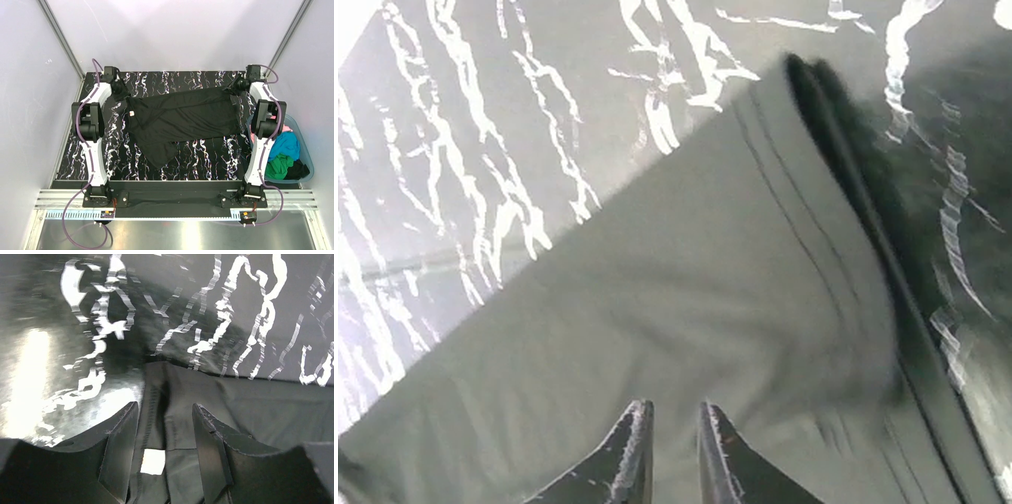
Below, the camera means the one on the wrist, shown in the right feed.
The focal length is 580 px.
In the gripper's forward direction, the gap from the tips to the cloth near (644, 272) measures 3.3 in.
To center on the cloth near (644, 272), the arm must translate left.
